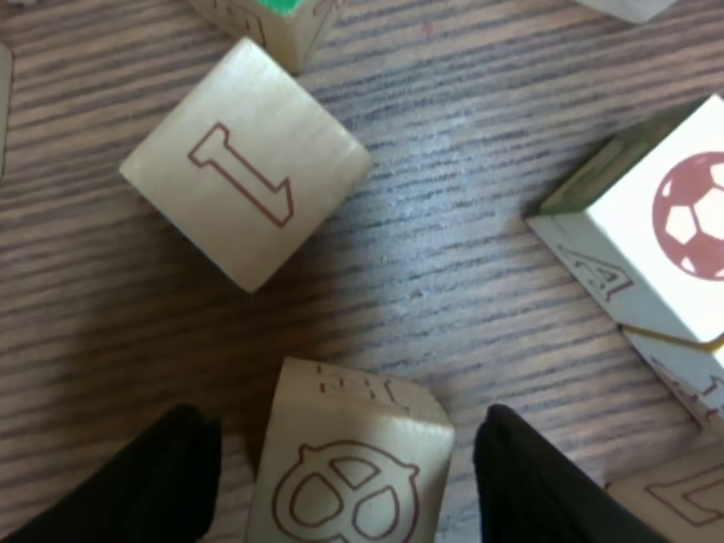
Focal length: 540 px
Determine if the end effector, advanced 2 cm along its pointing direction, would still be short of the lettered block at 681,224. No.
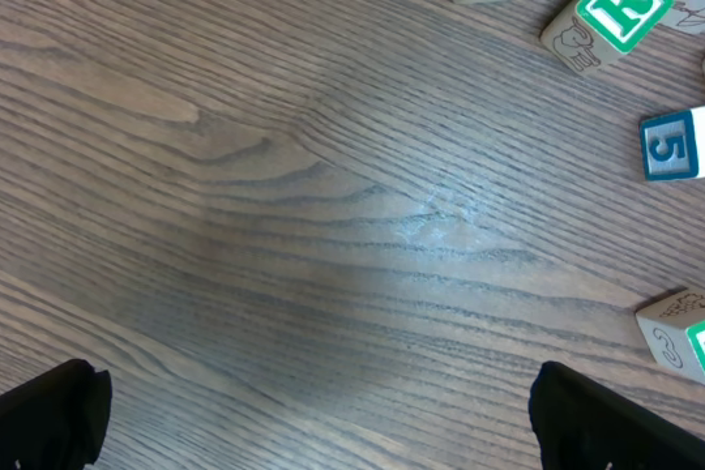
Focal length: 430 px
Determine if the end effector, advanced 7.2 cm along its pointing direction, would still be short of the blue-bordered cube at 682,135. Yes.
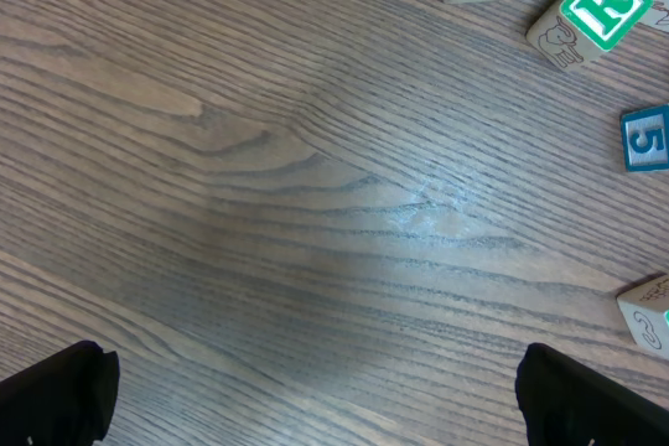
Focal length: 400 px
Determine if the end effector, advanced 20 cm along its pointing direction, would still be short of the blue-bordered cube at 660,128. No.
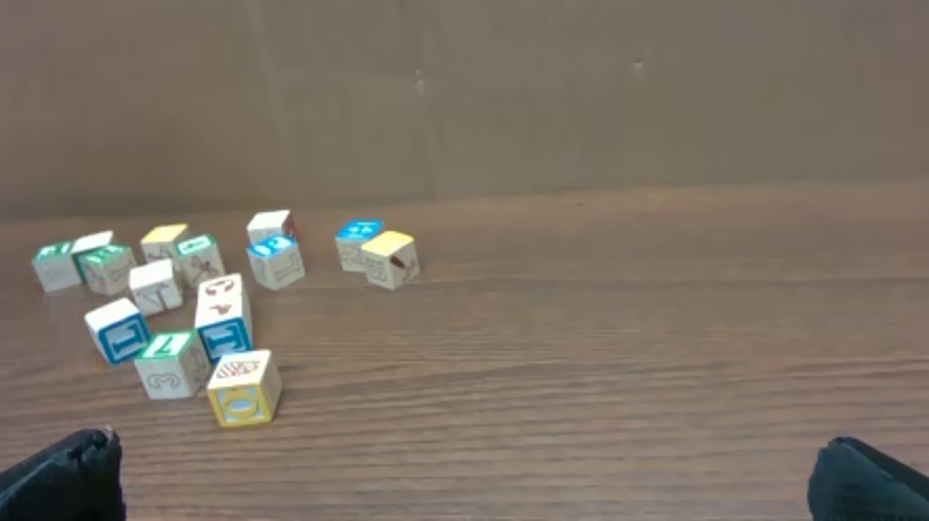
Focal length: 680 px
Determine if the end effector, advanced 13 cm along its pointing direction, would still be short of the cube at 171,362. Yes.
